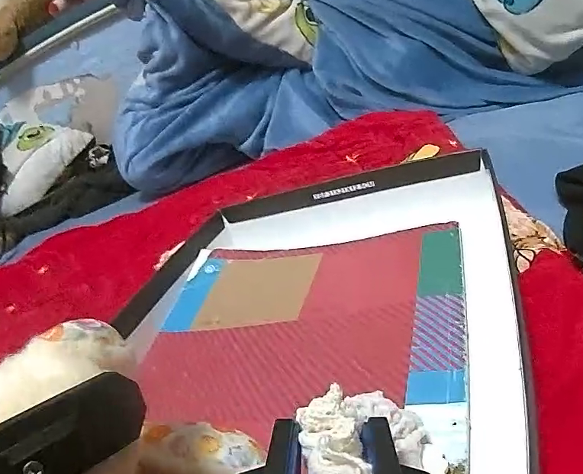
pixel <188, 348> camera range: 25.8cm
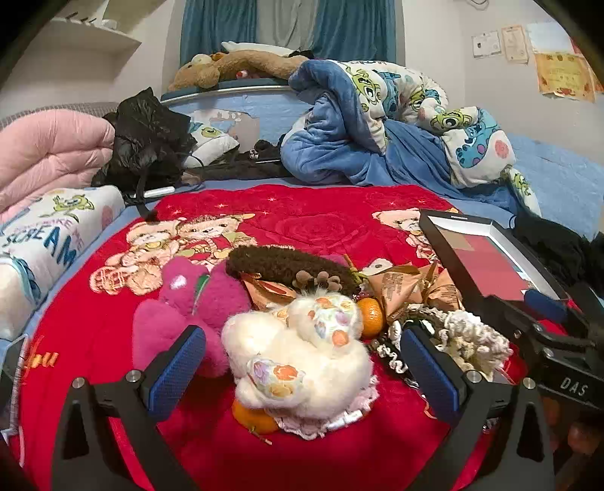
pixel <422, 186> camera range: 77.5cm
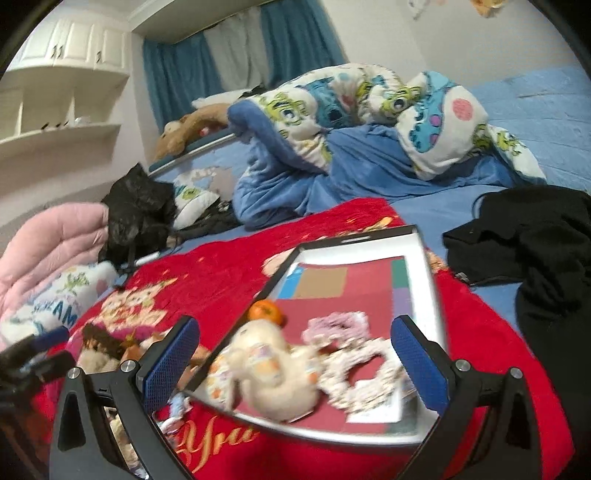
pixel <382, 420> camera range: 11.8cm
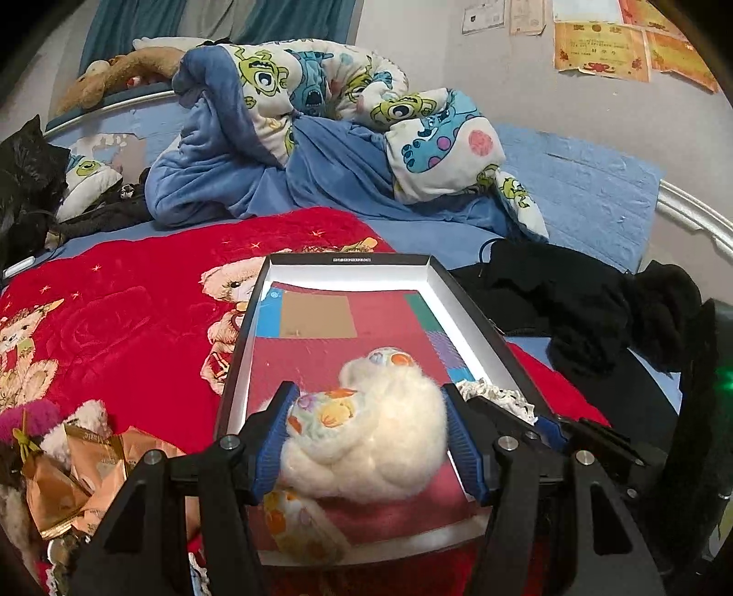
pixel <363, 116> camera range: 77.0cm
